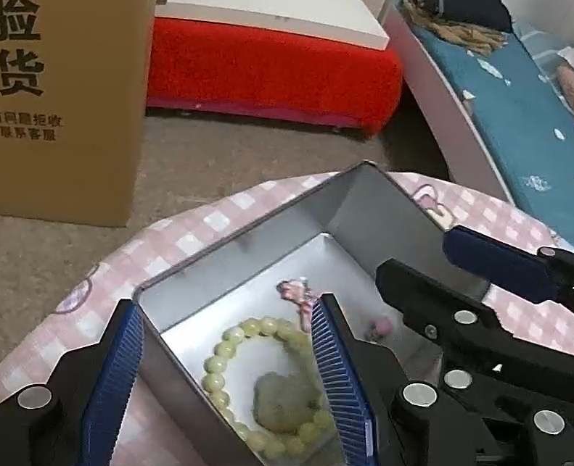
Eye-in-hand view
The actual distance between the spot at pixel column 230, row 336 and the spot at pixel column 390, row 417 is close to fifteen centimetres.
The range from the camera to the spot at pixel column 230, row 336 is twenty-two centimetres.
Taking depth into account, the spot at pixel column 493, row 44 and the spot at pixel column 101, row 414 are one hundred fifty-four centimetres apart.
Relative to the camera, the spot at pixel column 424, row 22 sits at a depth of one hundred twenty-four centimetres.
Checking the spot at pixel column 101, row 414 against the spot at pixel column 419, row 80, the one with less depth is the spot at pixel column 101, row 414.
